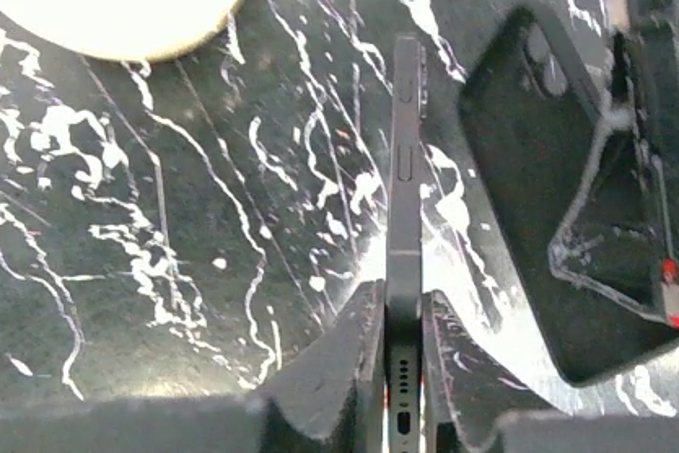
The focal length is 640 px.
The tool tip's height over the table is 179 millimeters.
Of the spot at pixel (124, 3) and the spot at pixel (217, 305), the spot at pixel (217, 305) is lower.
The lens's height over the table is 327 millimeters.
